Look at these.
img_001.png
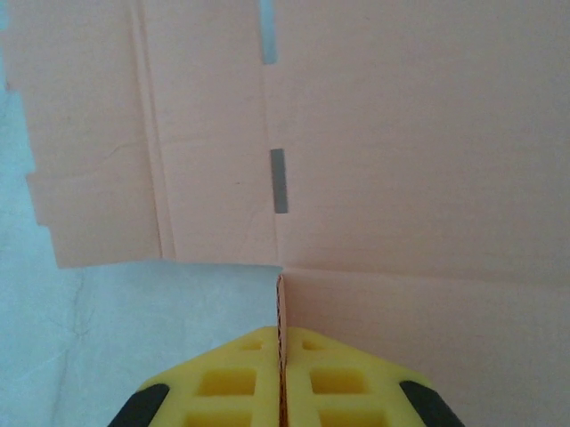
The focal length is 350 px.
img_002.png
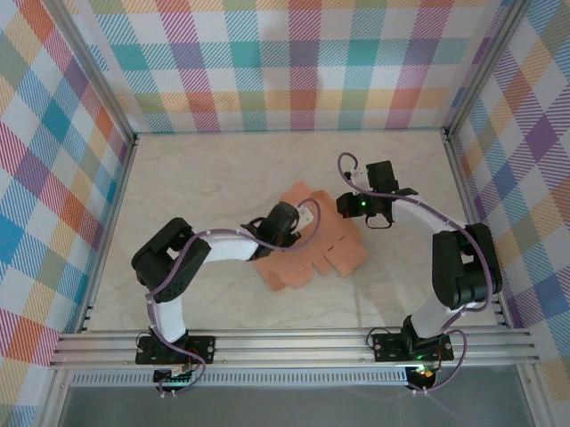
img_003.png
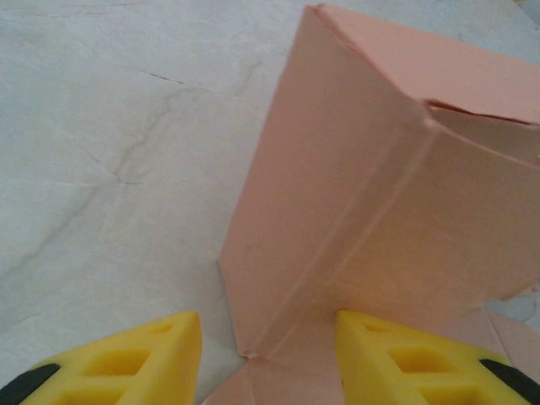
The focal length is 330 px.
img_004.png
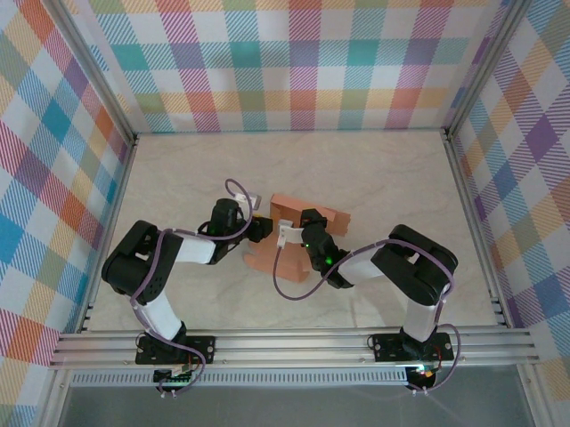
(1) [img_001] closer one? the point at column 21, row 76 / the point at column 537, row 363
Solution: point at column 537, row 363
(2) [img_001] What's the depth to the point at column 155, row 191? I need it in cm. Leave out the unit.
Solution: 12.9
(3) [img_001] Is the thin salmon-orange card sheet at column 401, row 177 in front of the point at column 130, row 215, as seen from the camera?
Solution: Yes.
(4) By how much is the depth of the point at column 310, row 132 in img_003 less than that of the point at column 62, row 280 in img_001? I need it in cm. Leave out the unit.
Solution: 10.5
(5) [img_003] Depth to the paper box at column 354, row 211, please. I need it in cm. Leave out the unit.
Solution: 6.4
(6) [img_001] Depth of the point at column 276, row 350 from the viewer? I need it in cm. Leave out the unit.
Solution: 7.6
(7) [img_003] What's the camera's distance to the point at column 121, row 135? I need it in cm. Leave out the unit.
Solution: 15.2
